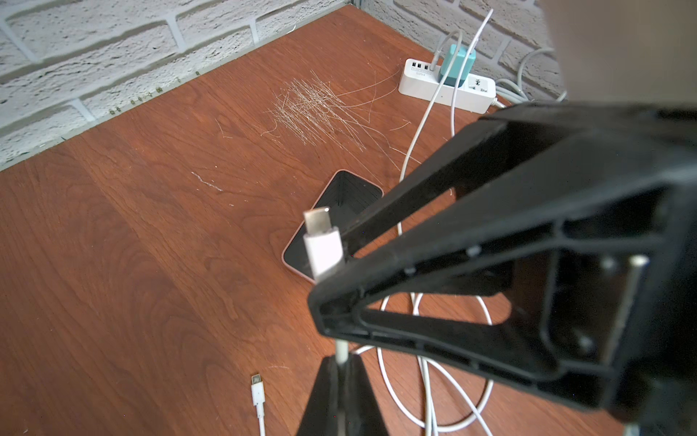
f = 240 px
Prompt: What's the distance from my viewpoint to the reddish-brown wooden tabletop at (132, 245)? Answer in meters.
Response: 0.278 m

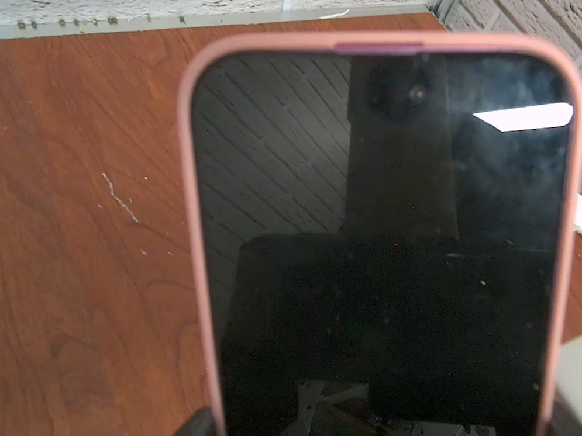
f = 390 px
Prompt: What's the distance from my viewpoint to point (504, 96)? Answer in meters.
Response: 0.062 m

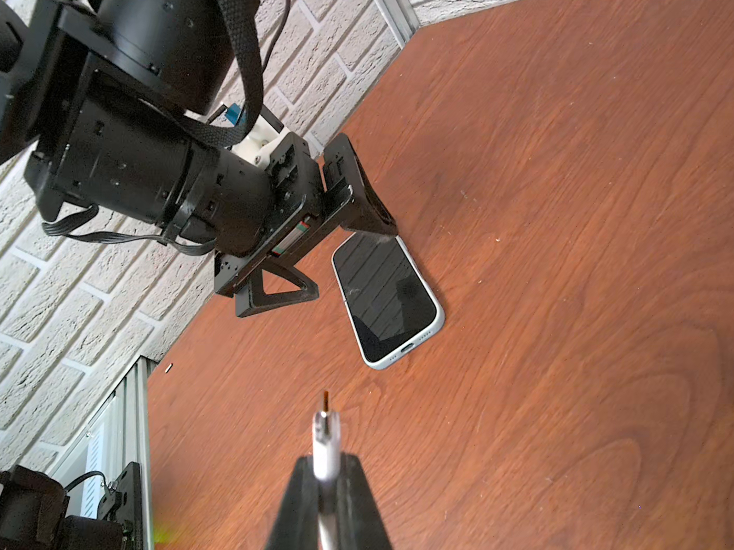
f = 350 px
Prompt: What's the distance from my viewpoint to point (705, 424)? Answer in meters.
Response: 0.175 m

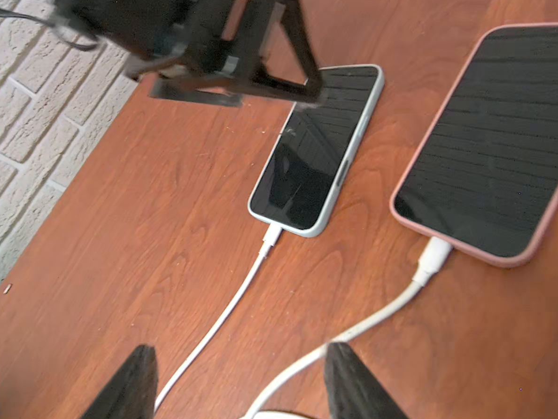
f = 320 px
Prompt: What's the distance from my viewpoint to the pale-green-cased phone at (315, 145)? Answer in meters.
Response: 0.278 m

